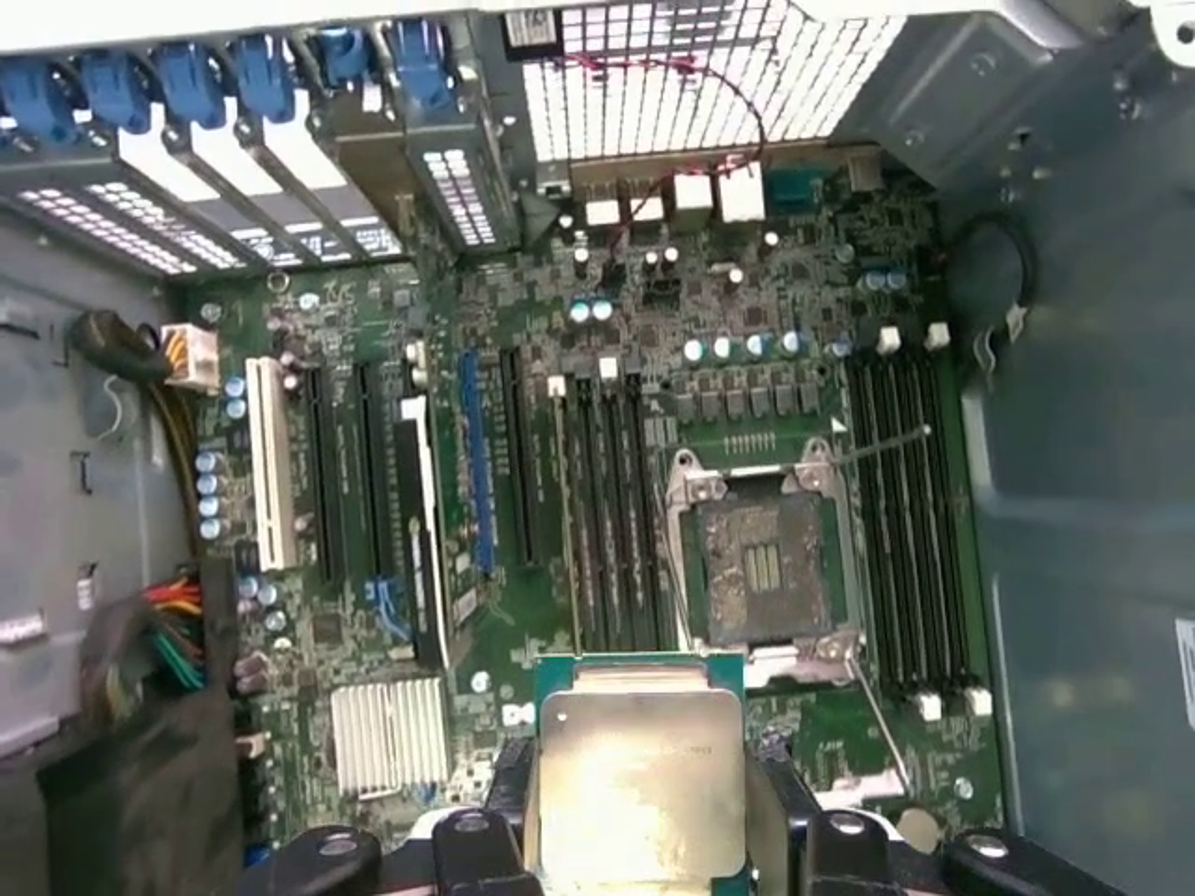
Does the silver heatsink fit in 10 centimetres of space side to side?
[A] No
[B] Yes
B
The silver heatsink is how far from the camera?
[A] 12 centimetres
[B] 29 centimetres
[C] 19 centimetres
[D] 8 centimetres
B
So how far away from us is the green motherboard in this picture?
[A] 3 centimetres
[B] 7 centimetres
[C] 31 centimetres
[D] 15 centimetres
C
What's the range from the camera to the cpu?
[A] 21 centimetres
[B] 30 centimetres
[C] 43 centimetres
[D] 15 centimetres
D
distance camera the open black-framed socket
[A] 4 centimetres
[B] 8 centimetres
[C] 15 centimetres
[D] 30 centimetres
D
